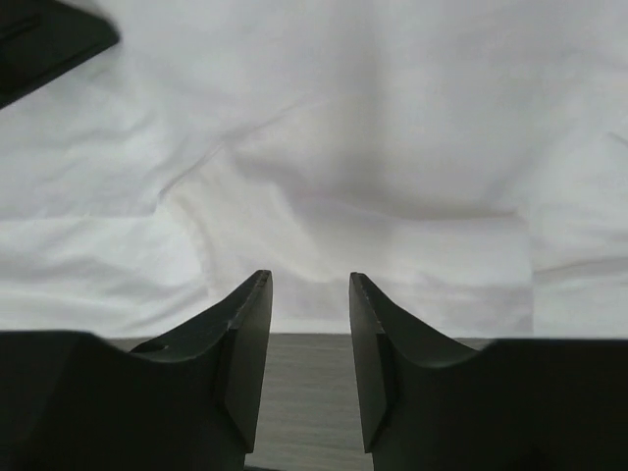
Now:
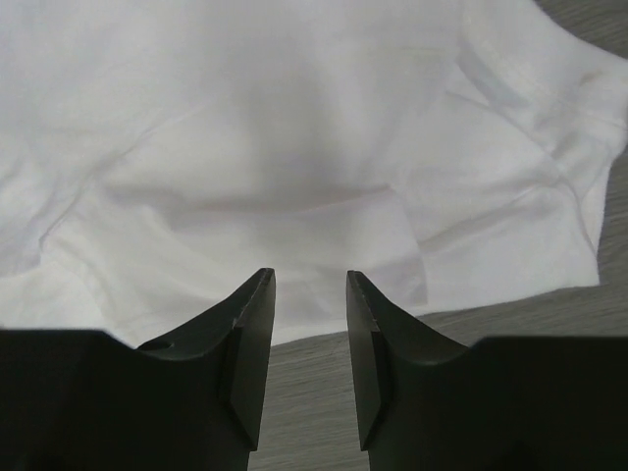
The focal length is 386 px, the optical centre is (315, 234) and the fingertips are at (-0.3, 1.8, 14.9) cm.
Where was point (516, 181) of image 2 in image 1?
out of view
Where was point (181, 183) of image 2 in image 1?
[307, 166]
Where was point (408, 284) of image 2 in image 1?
[514, 312]
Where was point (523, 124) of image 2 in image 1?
out of view
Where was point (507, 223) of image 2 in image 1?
out of view
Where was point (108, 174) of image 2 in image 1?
[241, 144]
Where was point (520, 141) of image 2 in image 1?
out of view
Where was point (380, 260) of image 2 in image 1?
[489, 283]
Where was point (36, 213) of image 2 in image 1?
[156, 166]
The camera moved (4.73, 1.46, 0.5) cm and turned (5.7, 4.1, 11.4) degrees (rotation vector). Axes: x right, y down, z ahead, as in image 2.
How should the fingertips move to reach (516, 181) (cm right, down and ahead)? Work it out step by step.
In image 1: out of view, so can't triangulate
Depth ≈ 17.2 cm
Right of the camera = (x − centre x) × depth ÷ focal length = (516 − 315) × 17.2 ÷ 386 = 9.0 cm
Down from the camera = (y − centre y) × depth ÷ focal length = (181 − 234) × 17.2 ÷ 386 = -2.4 cm
Offset = (right, down, depth) − fingertips = (9.0, -2.4, 17.2) − (-0.3, 1.8, 14.9) = (9.3, -4.2, 2.3) cm
Between the fingers? no
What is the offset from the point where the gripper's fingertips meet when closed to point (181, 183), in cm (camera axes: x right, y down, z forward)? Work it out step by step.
In image 1: (307, 166)
Lens distortion: small
Corrected for the turn = (307, 166) rotated by (-5.7, -4.1, -11.4) degrees = (270, 210)
Disparity in x = 270 − 181 = 89 px
Pixels from centre = 270 − 315 = -45 px
Depth = (focal length × move right − pixels from centre × move ahead) ÷ disparity = (386 × 4.73 − (-45) × 0.5) ÷ 89 = (1825.78 − (-22.5)) ÷ 89 = 1848.28 ÷ 89 = 20.8 cm
Right of the camera = (x − centre x) × depth ÷ focal length = (181 − 315) × 20.8 ÷ 386 = -7.2 cm
Down from the camera = (y − centre y) × depth ÷ focal length = (183 − 234) × 20.8 ÷ 386 = -2.7 cm
Offset = (right, down, depth) − fingertips = (-7.2, -2.7, 20.8) − (-0.3, 1.8, 14.9) = (-6.9, -4.5, 5.9) cm
Between the fingers? no
